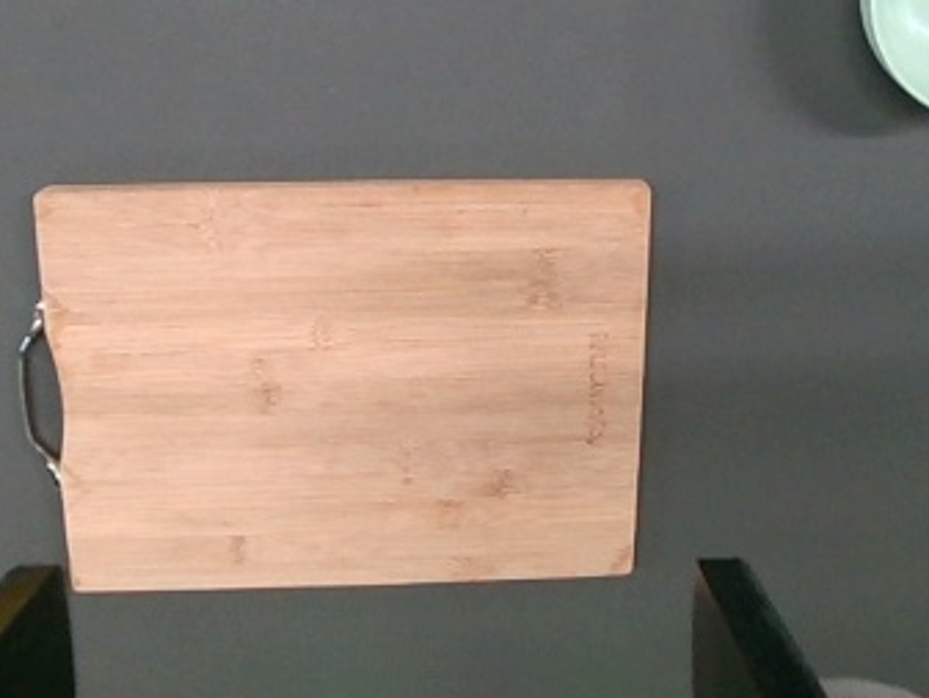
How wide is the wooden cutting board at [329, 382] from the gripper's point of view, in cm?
32.5cm
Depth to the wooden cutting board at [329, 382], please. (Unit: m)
0.602m
